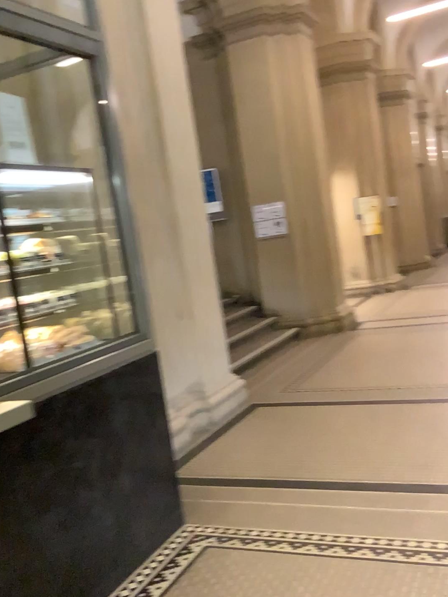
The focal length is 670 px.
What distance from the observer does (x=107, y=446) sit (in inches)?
117

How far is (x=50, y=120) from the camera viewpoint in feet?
13.5

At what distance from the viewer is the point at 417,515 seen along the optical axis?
319 cm

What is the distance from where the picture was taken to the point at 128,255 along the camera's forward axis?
11.2 ft

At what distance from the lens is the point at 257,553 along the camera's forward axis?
119 inches

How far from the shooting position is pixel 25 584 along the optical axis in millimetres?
2444

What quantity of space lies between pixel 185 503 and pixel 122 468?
76cm

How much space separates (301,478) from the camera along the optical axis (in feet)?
12.6

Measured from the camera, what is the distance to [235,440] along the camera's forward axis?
4.68 meters

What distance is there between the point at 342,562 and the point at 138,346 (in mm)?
1356

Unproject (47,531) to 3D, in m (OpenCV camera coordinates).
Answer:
(-0.69, 0.90, 2.58)

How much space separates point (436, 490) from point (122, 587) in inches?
64.4

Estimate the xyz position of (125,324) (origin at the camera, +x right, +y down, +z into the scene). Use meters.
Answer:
(-0.55, 0.14, 3.70)

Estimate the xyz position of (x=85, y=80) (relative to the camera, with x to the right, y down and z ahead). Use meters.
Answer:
(-0.87, -1.37, 4.18)

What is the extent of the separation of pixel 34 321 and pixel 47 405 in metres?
0.69

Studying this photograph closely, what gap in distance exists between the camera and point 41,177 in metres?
2.94
